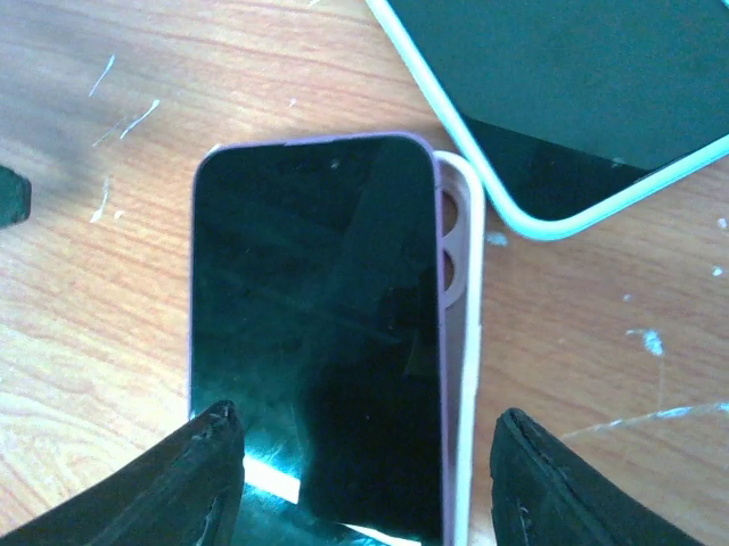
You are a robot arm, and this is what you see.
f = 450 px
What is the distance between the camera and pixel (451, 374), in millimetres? 126 mm
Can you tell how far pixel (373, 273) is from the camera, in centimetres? 11.9 cm
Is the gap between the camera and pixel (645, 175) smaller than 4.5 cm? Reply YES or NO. NO
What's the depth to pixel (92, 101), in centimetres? 17.9 cm
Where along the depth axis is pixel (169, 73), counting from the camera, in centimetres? 17.1 cm
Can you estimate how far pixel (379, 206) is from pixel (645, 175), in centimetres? 6.8 cm
